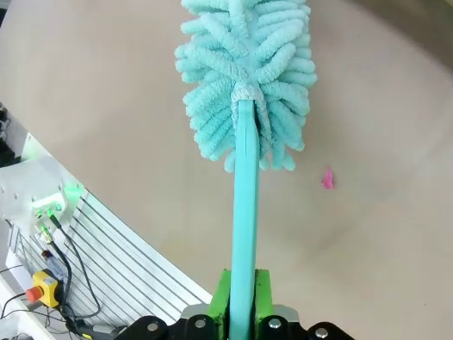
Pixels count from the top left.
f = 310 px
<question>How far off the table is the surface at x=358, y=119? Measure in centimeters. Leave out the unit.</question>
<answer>0.0</answer>
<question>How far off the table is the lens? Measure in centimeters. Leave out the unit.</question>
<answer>35.5</answer>
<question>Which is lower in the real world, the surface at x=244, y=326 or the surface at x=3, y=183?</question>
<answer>surface at x=3, y=183</answer>
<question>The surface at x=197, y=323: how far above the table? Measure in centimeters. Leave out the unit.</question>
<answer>27.4</answer>
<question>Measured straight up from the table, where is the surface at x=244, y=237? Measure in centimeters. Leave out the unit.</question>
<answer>24.6</answer>
